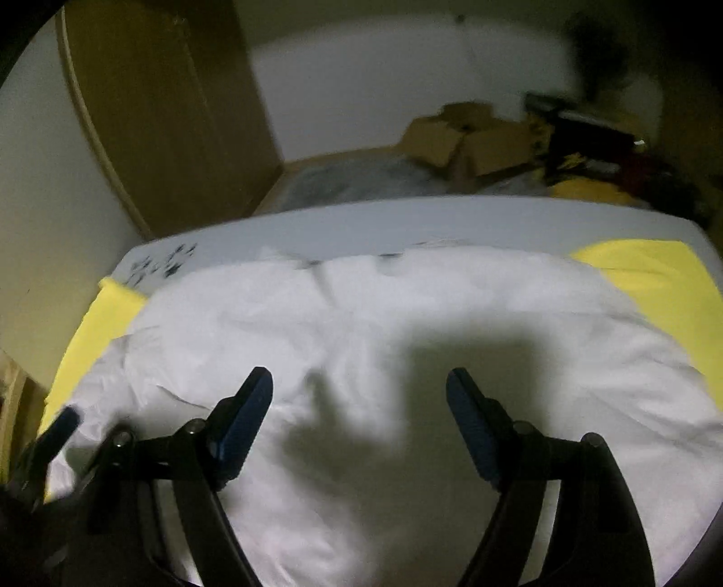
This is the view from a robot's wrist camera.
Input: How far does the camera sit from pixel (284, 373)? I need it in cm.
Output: 19.7 centimeters.
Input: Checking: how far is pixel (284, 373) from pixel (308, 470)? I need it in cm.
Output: 7.5 centimeters.
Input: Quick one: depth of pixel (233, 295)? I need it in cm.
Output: 23.8 centimeters.
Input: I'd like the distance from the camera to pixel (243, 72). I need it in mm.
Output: 1029 millimeters.
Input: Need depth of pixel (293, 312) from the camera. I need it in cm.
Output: 22.1 centimeters.
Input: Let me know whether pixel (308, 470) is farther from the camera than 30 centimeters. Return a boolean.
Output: False
